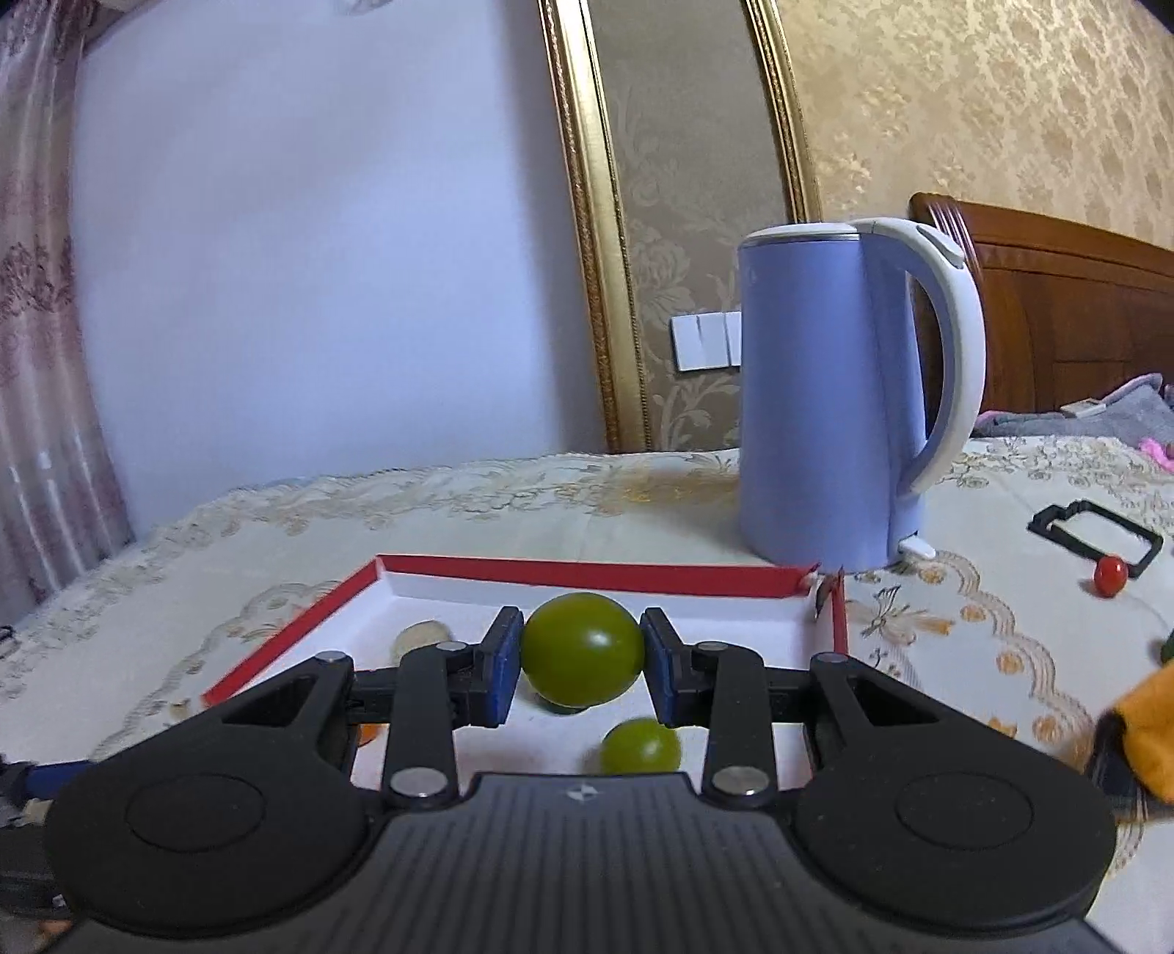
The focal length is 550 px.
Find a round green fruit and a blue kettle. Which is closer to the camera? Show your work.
Round green fruit: at (584, 650), depth ≈ 12.4 cm
Blue kettle: at (830, 397), depth ≈ 31.6 cm
Depths: 12.4 < 31.6
Answer: round green fruit
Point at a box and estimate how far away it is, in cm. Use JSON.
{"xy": [588, 571], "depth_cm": 34.2}
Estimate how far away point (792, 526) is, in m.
0.356
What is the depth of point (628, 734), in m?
0.207
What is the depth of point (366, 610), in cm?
38.1
